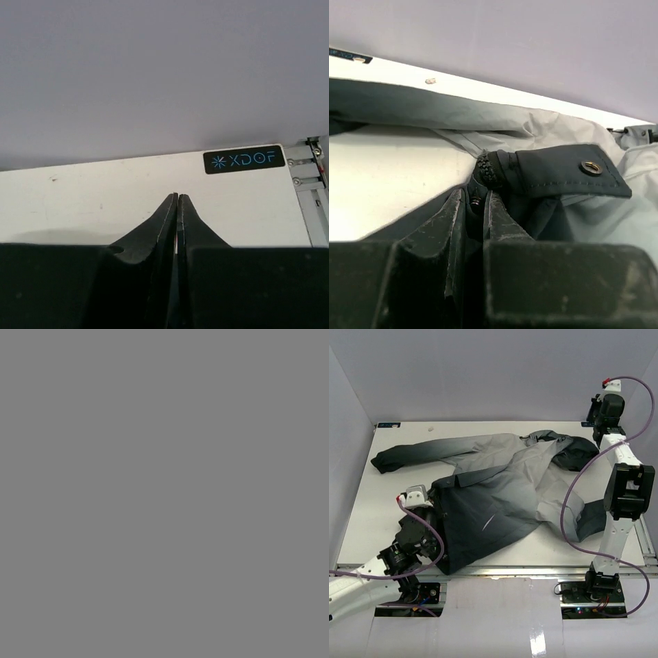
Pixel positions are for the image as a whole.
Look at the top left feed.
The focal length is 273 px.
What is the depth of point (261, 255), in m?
0.033
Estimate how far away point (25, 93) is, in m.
0.243
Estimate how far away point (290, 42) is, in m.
0.225
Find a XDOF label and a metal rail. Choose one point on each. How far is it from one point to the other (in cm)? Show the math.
XDOF label: at (243, 160), depth ≈ 37.6 cm
Metal rail: at (311, 174), depth ≈ 38.0 cm
Gap in the image plane ≈ 9.8 cm
Depth gap = 38.0 - 37.6 = 0.4 cm
Total distance = √(gap in the image plane² + depth gap²) = √(9.8² + 0.4²) = 9.8 cm
